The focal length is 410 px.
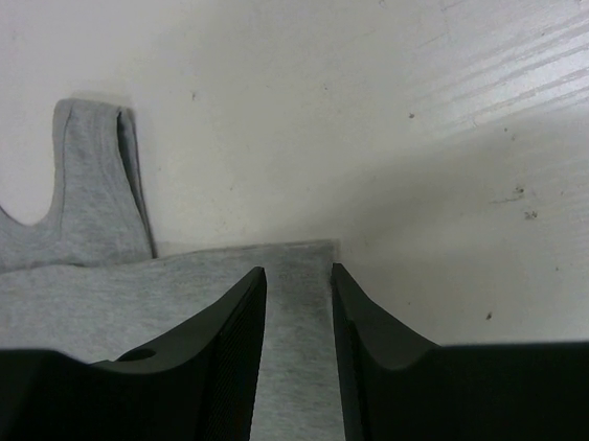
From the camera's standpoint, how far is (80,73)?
0.208 metres

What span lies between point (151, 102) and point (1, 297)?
0.637ft

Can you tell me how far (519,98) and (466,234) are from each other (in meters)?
0.044

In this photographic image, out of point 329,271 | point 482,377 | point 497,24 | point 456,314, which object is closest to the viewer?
point 482,377

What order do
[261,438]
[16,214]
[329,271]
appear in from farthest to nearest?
[16,214], [261,438], [329,271]

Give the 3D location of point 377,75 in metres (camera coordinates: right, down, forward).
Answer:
(0.028, -0.049, 0.137)

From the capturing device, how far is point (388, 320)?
0.093 metres

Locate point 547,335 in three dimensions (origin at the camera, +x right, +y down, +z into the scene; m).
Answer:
(0.080, 0.036, 0.125)

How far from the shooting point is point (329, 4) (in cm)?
14.1

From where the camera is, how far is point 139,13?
0.183 meters

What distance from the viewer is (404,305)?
0.480ft

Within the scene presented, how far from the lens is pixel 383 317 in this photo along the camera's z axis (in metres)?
0.094

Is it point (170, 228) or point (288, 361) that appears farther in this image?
point (170, 228)

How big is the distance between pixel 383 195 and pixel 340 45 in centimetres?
5.4

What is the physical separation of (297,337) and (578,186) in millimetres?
114

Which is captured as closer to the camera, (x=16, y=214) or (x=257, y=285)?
(x=257, y=285)

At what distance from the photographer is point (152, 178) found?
7.71 inches

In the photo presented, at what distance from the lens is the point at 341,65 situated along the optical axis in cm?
14.3

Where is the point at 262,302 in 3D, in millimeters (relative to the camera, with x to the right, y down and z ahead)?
(-10, 26, 133)

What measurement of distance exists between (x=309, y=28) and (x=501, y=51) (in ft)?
0.214

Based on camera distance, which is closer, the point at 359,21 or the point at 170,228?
the point at 359,21

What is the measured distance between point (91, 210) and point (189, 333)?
161mm

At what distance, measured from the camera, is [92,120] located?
199 mm
